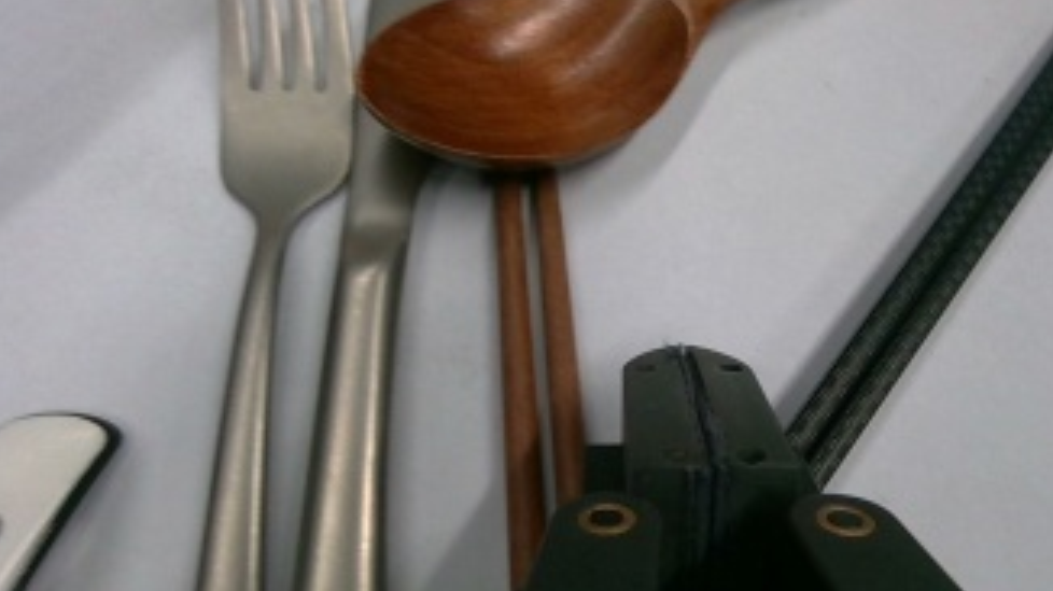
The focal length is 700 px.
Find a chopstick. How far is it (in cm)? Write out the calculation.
Location: (828, 427)
Edge pixels: (930, 224), (978, 257)
Apparent size = √((978 − 930)² + (257 − 224)²) = 58 px
Real size ≈ 1.1 cm
Distance = focal length × real size ÷ apparent size = 700 × 1.1 ÷ 58 = 13.3 cm
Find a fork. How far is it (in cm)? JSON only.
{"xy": [285, 88], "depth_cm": 13.3}
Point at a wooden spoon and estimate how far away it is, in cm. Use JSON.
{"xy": [518, 75], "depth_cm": 12.3}
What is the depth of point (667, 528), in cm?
7.6
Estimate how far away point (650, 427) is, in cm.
8.2
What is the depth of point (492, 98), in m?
0.12
